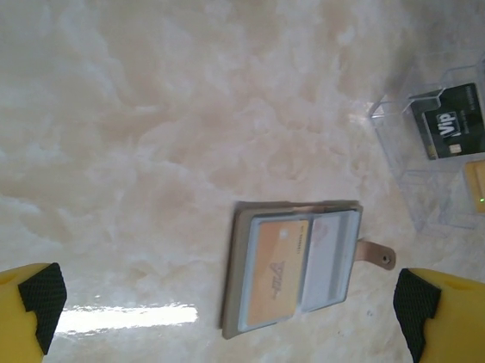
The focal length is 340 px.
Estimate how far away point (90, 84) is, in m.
0.190
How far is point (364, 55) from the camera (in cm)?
31.8
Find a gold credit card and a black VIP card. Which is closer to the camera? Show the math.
Gold credit card: at (281, 238), depth ~ 27.8 cm
Black VIP card: at (450, 122), depth ~ 32.3 cm
Compare the depths: 27.8 < 32.3
Closer: gold credit card
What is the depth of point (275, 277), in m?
0.280
